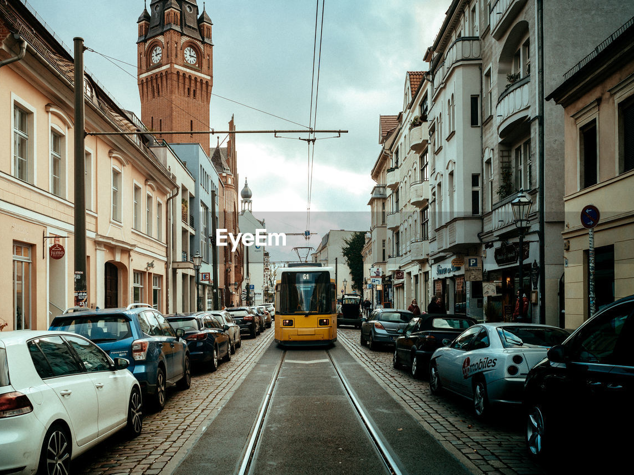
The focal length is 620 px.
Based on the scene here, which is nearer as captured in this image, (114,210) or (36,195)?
(36,195)

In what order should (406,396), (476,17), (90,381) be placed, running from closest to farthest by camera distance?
1. (90,381)
2. (406,396)
3. (476,17)

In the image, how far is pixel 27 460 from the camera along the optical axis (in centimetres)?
486

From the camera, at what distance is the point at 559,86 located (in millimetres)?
15517

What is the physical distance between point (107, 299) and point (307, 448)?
17612mm

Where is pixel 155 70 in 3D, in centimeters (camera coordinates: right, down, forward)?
(-1815, -1874, 6962)

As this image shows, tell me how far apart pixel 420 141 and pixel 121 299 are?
62.4ft

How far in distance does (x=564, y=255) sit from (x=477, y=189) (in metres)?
9.26

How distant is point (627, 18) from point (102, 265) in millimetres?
18364

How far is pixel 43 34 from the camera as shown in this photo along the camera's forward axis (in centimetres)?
1941

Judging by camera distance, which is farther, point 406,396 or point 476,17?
point 476,17

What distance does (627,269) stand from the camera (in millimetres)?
12977

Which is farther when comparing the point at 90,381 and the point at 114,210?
the point at 114,210

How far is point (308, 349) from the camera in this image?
870 inches

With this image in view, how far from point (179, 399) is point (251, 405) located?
5.22 feet

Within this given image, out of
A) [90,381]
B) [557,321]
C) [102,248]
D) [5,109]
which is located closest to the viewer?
[90,381]

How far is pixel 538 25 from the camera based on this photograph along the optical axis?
714 inches

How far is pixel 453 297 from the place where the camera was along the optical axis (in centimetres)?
3089

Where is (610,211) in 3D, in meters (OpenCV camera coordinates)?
(6.43, -0.56, 13.73)

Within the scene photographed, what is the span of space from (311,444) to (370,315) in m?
16.7

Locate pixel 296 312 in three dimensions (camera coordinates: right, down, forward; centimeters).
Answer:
(-72, 259, 2147)

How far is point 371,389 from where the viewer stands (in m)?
11.9

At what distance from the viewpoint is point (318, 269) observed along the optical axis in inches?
864
